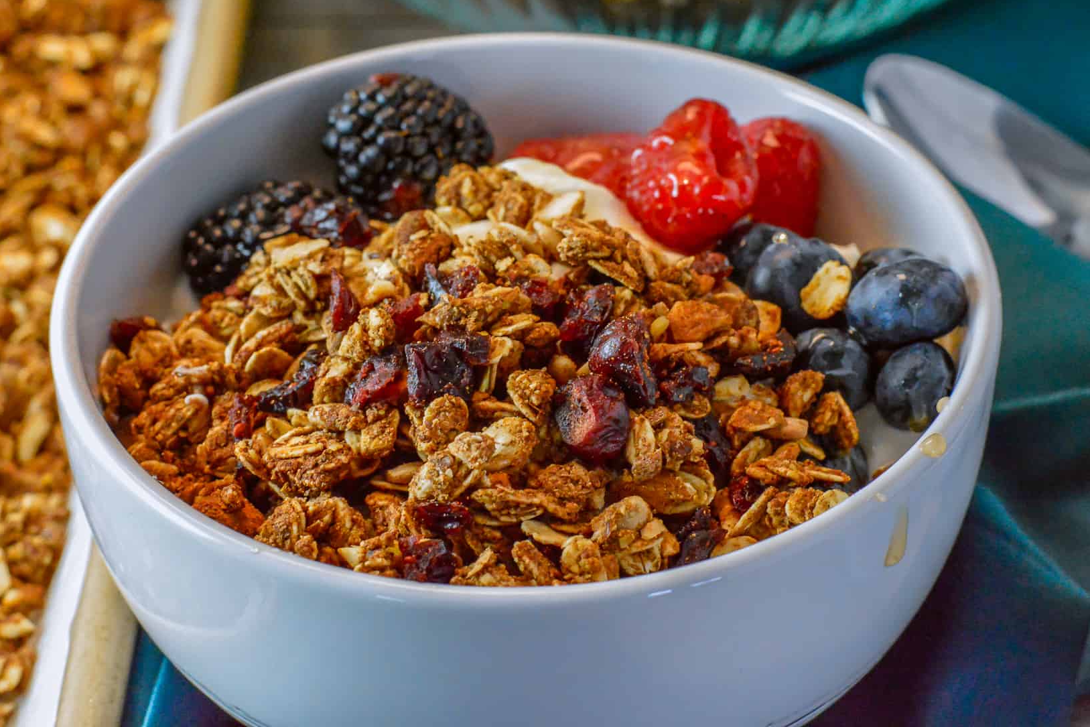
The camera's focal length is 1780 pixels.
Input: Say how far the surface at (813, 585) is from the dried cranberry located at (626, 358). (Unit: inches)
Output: 1.8
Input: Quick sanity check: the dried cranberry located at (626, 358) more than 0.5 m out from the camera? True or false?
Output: false
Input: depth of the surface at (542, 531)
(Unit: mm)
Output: 254
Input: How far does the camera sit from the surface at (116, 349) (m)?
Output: 0.296
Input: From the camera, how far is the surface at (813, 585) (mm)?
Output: 242
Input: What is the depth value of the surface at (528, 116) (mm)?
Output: 353
